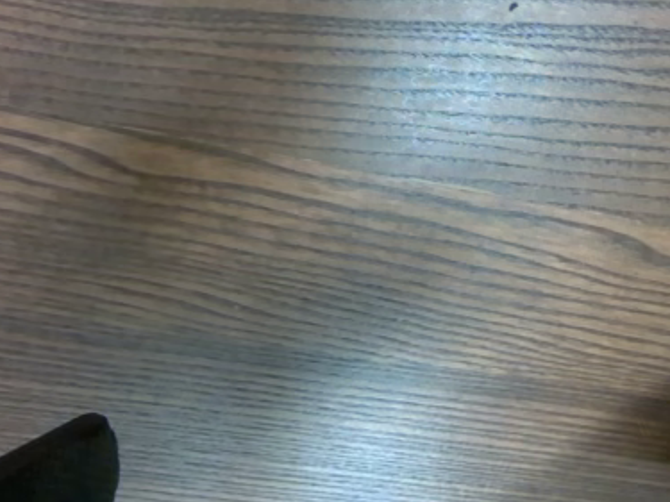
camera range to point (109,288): 9 inches
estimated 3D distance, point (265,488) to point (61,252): 5 inches
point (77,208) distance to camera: 8 inches
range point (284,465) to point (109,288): 4 inches
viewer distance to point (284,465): 9 inches
